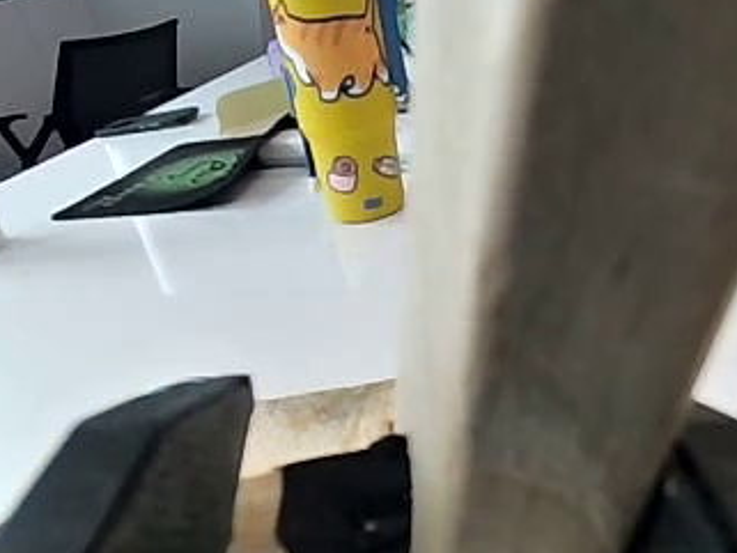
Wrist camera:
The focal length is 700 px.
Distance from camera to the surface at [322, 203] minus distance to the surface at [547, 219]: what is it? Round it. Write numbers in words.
Sixty-two centimetres
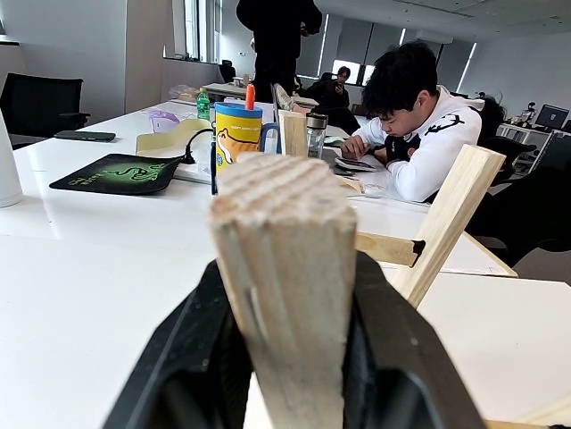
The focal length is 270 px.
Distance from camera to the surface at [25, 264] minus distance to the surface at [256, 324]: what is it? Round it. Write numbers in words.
Thirty centimetres
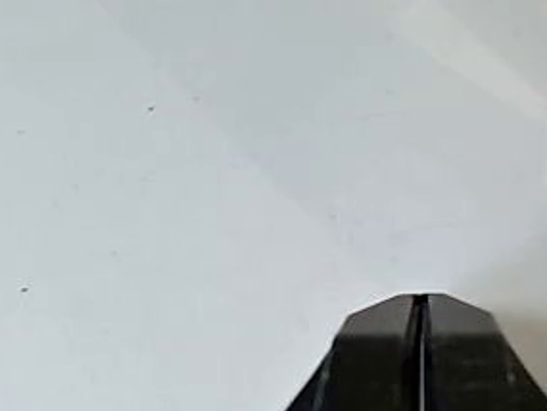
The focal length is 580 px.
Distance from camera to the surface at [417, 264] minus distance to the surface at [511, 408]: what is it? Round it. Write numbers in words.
Four centimetres
